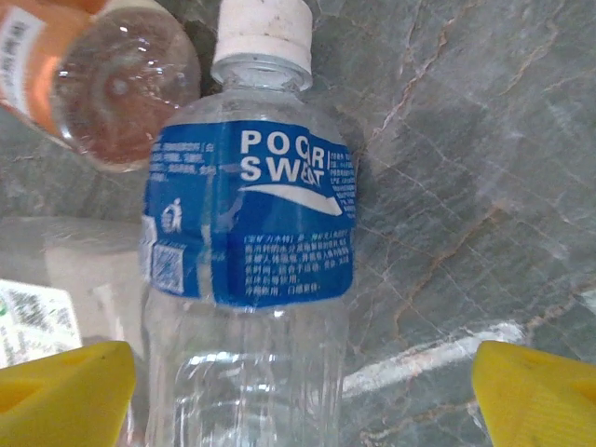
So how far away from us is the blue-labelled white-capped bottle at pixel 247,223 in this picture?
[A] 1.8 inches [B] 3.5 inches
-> B
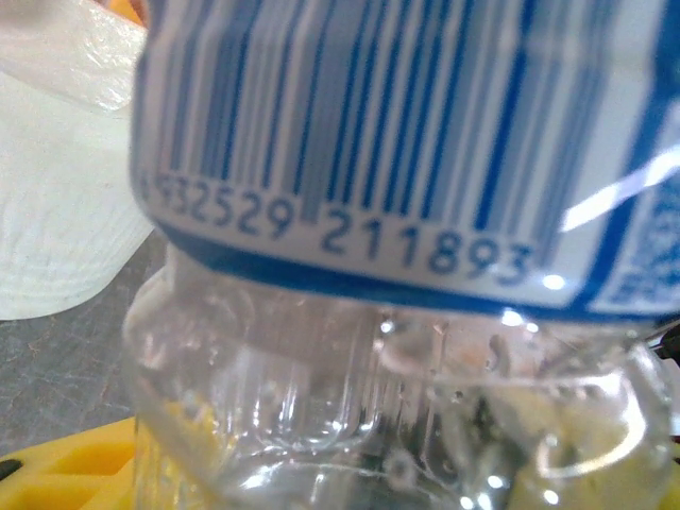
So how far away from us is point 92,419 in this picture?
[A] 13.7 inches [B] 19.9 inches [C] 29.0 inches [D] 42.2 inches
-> A
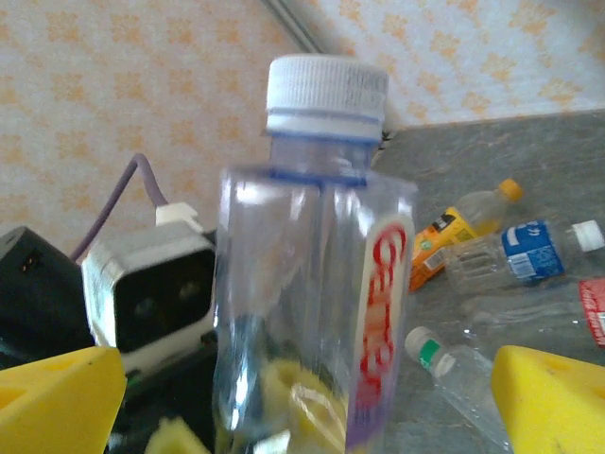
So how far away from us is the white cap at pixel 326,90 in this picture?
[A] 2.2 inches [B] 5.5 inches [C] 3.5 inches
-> C
